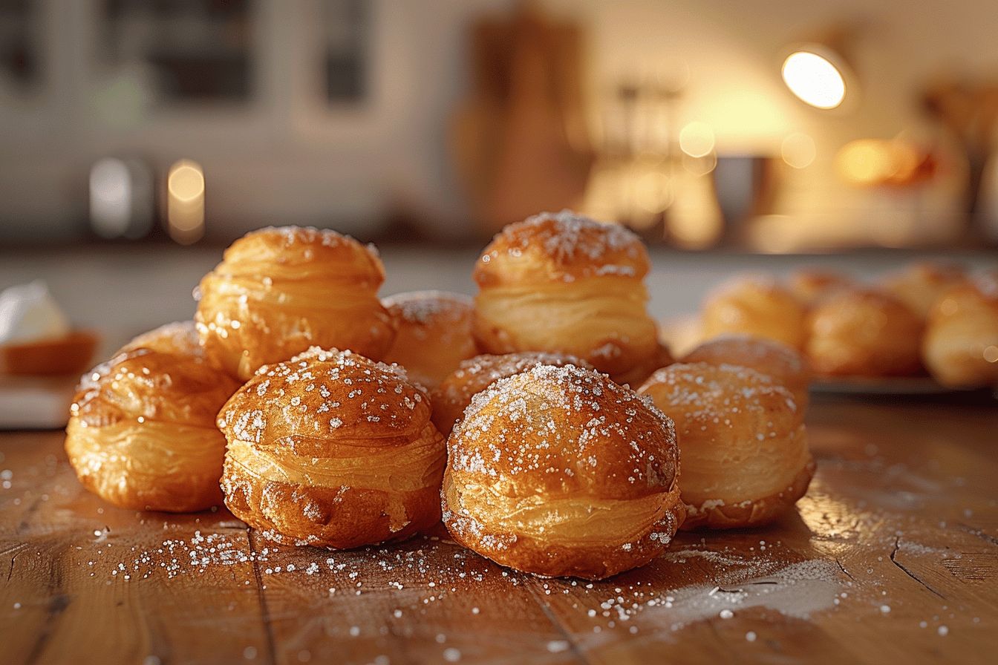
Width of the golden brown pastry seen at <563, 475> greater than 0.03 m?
yes
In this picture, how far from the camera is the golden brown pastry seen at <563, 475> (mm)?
About 404 mm.
